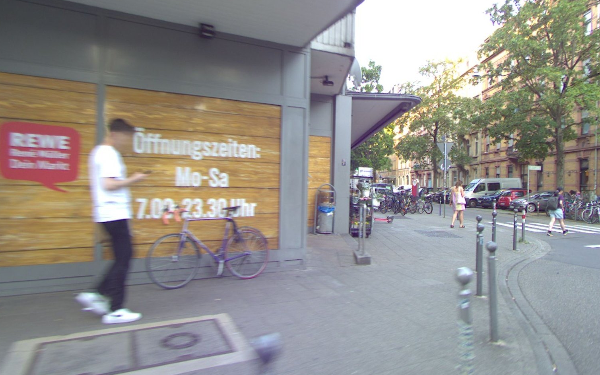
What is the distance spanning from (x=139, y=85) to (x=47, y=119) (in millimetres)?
1111

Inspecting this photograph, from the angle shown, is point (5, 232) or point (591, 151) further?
point (591, 151)

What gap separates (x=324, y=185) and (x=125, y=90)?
555 cm

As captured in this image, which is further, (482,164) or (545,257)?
(482,164)

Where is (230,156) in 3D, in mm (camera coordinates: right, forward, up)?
(-1002, 5797, 442)

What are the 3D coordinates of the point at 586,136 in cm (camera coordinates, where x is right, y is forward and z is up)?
(2140, 2833, 363)

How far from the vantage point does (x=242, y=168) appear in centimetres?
586

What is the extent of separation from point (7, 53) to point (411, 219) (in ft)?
46.2

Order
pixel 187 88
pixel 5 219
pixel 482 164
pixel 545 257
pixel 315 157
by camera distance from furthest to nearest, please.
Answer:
pixel 482 164
pixel 315 157
pixel 545 257
pixel 187 88
pixel 5 219

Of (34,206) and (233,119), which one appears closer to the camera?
(34,206)

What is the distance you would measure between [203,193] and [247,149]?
0.88 metres

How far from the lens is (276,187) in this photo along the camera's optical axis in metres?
6.09

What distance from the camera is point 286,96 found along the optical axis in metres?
6.08

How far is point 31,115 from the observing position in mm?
4775

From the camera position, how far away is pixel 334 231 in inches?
373

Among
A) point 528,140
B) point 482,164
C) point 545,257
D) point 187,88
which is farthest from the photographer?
point 482,164

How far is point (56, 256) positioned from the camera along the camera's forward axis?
16.1 ft

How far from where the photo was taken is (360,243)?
823 centimetres

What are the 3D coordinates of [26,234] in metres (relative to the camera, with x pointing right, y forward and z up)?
(-3.18, 4.78, -0.53)

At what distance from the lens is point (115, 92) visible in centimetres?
515

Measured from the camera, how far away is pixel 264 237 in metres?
5.83

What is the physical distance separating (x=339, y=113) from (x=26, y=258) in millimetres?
6955

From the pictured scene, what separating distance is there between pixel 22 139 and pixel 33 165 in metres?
0.31
